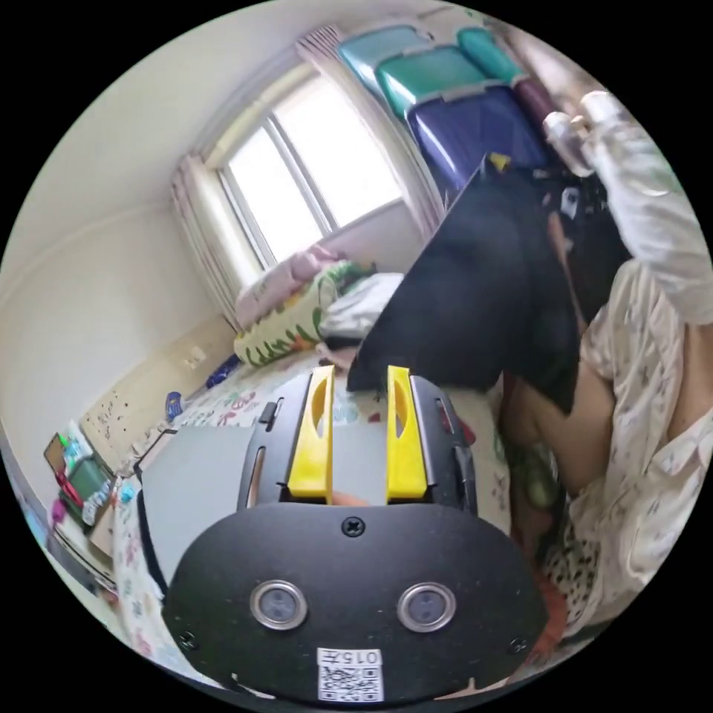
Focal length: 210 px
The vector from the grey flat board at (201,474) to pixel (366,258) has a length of 1.72 metres.
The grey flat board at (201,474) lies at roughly 0.55 metres from the camera.
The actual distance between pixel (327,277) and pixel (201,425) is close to 1.21 metres.
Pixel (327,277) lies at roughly 1.10 metres from the camera.
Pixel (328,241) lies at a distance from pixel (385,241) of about 0.50 metres.
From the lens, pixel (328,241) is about 1.61 metres away.
